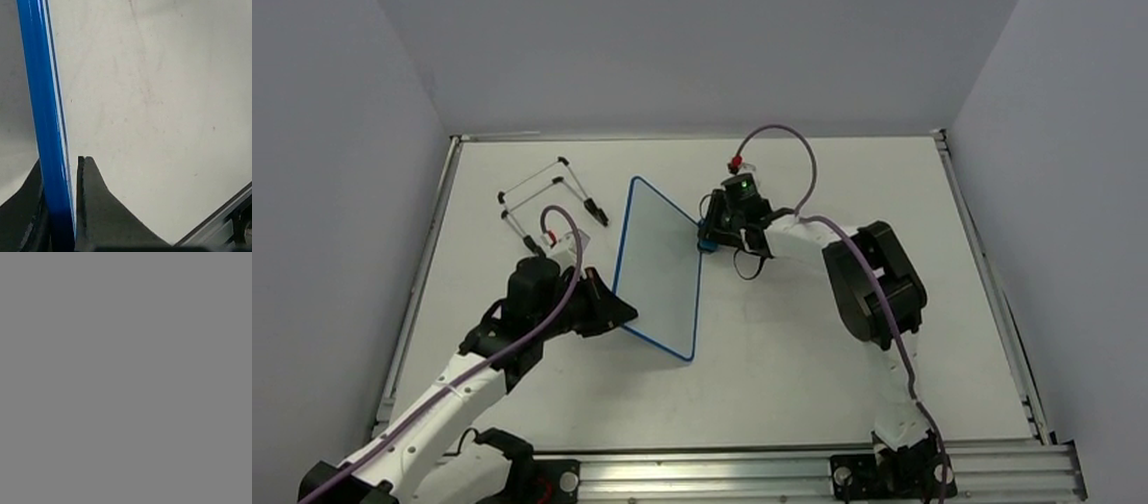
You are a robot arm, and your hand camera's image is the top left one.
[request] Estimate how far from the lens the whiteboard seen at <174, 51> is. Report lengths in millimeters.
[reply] Its depth is about 401 millimeters.
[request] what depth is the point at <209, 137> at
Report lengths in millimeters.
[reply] It's 457 millimeters away.
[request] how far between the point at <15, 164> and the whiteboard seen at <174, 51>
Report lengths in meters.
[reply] Around 0.200 meters.
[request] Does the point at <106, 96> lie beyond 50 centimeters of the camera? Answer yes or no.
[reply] No
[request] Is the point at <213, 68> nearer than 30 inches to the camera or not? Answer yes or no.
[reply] Yes
